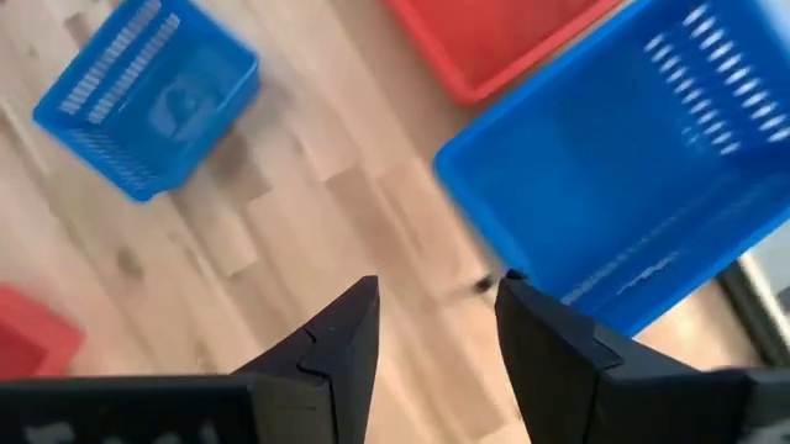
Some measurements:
In what sideways direction, relative to this photo, does the blue basket at (x=143, y=102) have to be moved to line up with the gripper? Return JSON.
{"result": "right"}
In the camera image, which side of the red basket at (x=40, y=338) is the gripper on: left or right? Return JSON.
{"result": "right"}
With the red basket at (x=40, y=338) as the reference, is the blue basket at (x=143, y=102) down or up on screen? Return JSON.
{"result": "up"}
